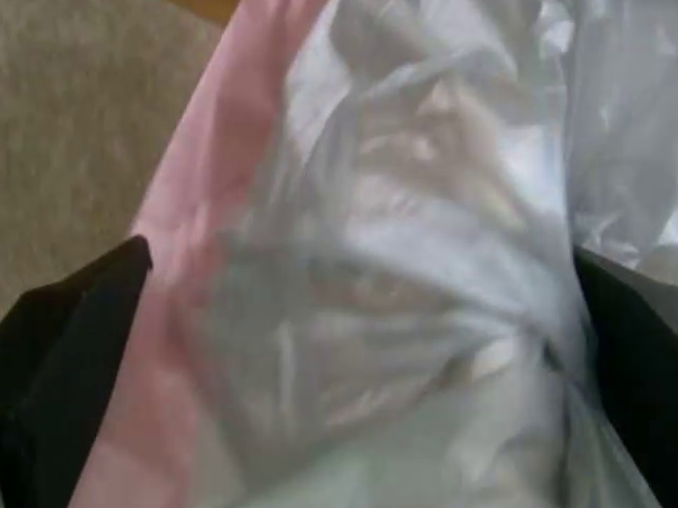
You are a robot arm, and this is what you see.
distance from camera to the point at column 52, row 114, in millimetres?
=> around 356 millimetres
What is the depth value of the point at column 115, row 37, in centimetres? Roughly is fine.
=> around 40 centimetres
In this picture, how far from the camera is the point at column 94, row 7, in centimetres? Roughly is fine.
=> around 40 centimetres
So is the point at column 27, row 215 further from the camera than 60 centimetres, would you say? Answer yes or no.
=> no
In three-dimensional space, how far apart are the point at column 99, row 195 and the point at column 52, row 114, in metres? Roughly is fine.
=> around 0.06 metres
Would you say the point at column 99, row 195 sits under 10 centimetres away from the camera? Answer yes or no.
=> no
